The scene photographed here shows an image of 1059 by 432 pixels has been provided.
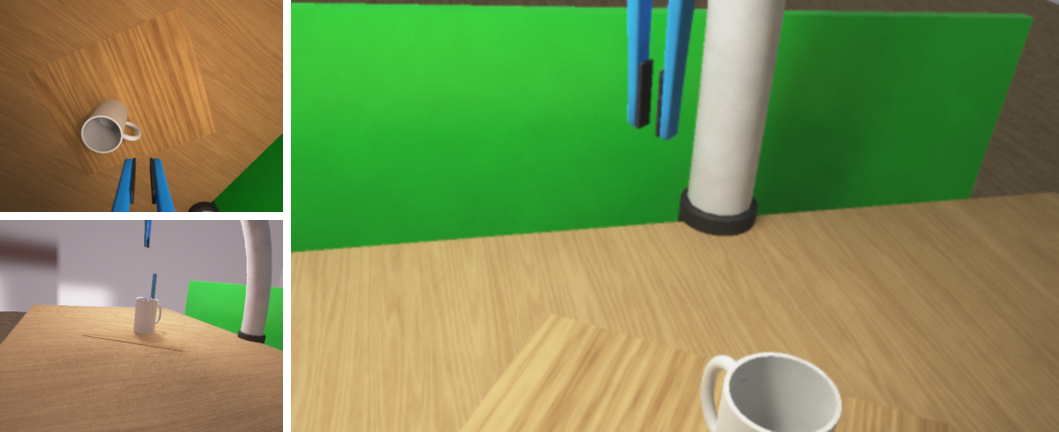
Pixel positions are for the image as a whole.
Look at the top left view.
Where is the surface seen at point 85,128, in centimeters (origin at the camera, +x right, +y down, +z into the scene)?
(-10.3, 4.3, 32.3)

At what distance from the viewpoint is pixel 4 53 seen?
377 millimetres

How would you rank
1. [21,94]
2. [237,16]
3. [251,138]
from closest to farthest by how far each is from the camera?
[237,16], [21,94], [251,138]

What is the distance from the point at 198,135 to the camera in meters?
0.431

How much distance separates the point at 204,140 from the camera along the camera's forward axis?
43.8 centimetres

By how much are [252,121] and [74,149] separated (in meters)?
0.444

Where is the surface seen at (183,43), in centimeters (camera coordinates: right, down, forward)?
(8.8, -13.3, 36.8)

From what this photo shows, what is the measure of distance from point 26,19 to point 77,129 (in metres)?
0.258

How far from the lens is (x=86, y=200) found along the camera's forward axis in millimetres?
494

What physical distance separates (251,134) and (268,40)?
8.62 inches

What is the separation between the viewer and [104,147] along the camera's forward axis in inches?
13.11

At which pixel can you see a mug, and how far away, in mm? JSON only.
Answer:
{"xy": [106, 129], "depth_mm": 407}

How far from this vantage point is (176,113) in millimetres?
414

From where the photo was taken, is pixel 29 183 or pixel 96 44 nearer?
pixel 96 44

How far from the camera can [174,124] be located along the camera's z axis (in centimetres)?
42.3

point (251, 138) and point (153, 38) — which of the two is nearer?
point (153, 38)

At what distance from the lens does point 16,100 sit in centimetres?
40.8

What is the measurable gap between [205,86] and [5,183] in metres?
0.581
